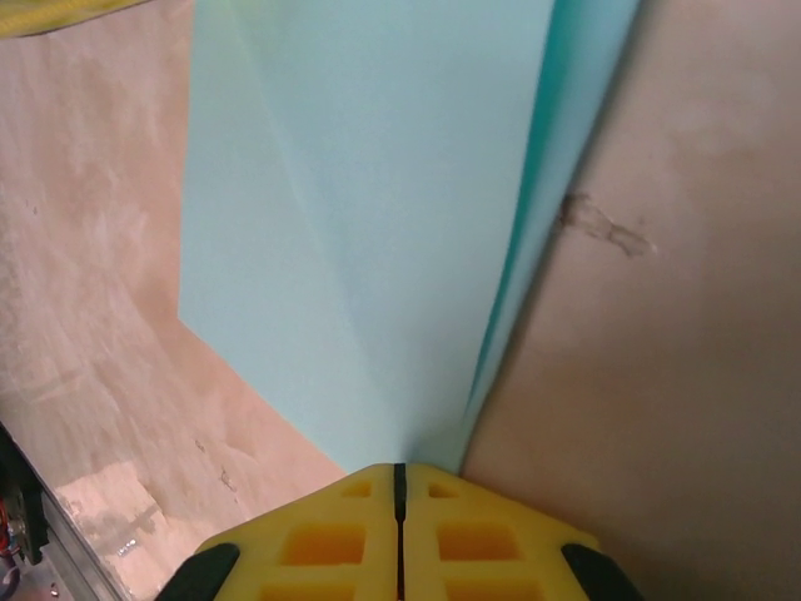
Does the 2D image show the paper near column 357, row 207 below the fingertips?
no
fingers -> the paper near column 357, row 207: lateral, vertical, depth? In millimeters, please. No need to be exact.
left 8 mm; up 50 mm; forward 20 mm
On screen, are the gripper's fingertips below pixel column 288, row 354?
yes
